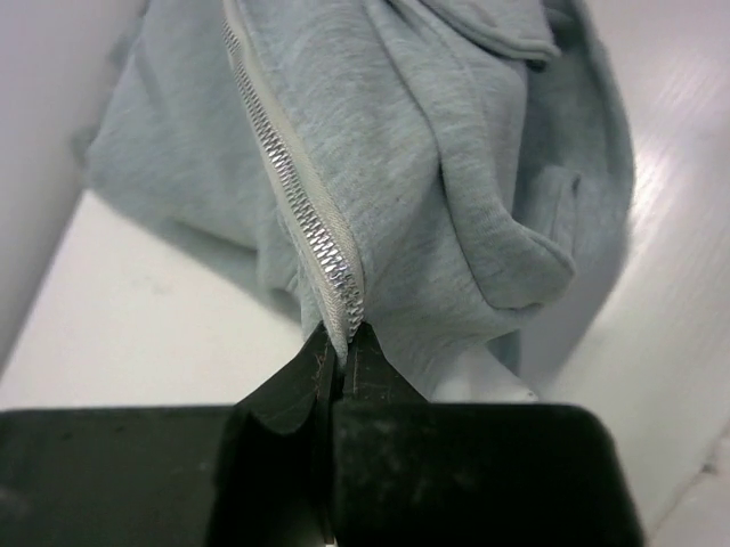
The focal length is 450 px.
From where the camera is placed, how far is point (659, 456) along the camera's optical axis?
259 mm

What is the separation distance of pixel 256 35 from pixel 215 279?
32.7cm

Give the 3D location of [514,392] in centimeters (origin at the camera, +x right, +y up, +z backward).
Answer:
(9.5, -7.7, -29.1)

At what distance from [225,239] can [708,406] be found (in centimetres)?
40.4

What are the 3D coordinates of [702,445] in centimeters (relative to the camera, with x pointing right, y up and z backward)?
(18.8, -9.7, -25.0)

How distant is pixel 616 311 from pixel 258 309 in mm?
293

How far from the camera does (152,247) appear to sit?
50.1 cm

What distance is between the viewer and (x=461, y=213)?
0.535 feet

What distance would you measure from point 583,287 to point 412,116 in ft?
0.64

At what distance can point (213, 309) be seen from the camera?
44.3 cm

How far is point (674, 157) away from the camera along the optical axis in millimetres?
279

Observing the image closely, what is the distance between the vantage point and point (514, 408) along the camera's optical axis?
3.5cm

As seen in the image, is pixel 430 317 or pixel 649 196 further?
pixel 649 196

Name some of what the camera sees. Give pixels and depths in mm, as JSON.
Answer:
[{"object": "zipper", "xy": [299, 184], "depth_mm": 136}]

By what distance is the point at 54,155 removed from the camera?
0.60 m

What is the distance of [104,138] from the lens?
1.340 ft

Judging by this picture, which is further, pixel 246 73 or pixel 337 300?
pixel 246 73

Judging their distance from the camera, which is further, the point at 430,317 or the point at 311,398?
the point at 430,317
